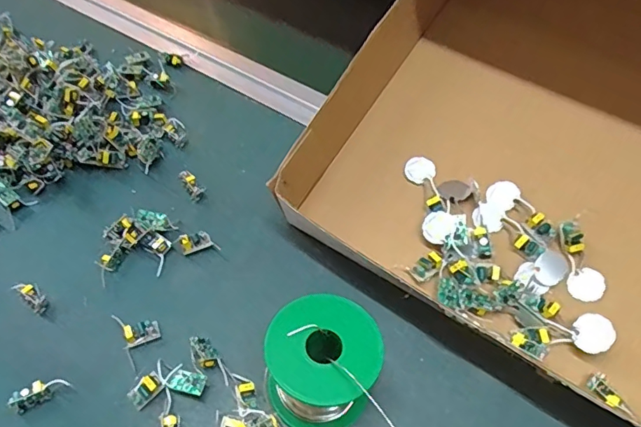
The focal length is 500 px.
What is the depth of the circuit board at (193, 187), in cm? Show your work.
Edges: (183, 170), (200, 199)
Actual size ≈ 3.0 cm
Size in pixels = √((200 - 183)² + (199 - 170)²) = 34 px
Depth = focal length × actual size / size in pixels = 500 × 3.0 / 34 = 44.1 cm
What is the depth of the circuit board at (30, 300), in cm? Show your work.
Edges: (17, 284), (45, 312)
Actual size ≈ 3.1 cm
Size in pixels = √((45 - 17)² + (312 - 284)²) = 40 px
Depth = focal length × actual size / size in pixels = 500 × 3.1 / 40 = 38.8 cm
